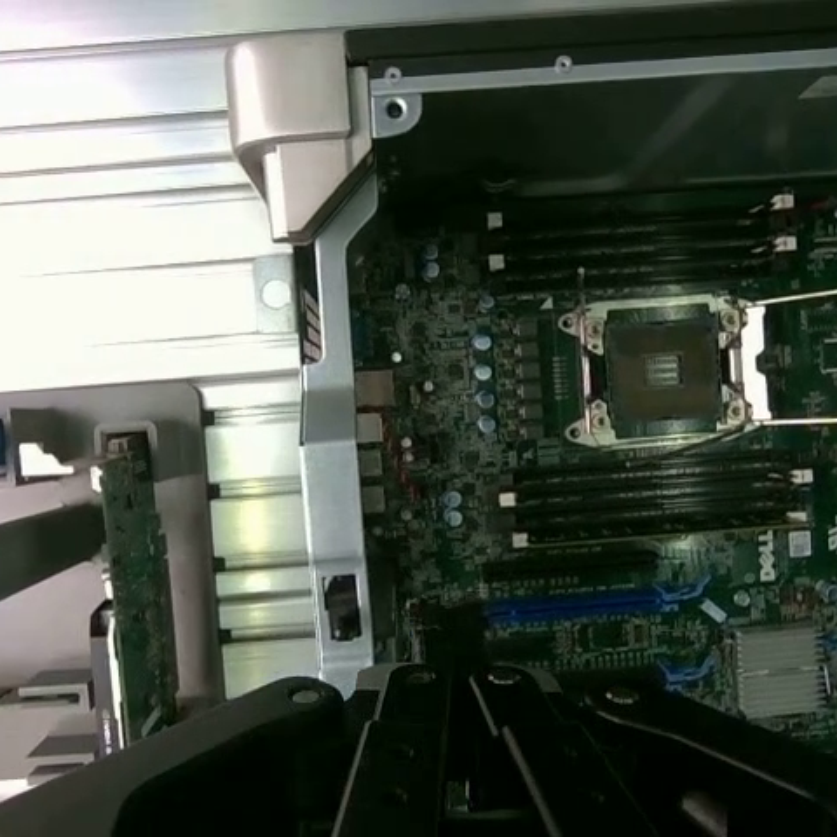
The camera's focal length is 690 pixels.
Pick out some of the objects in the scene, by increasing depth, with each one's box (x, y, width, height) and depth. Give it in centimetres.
green circuit board: [101, 432, 77, 313], 31.2 cm
silver heatsink: [736, 626, 91, 92], 34.8 cm

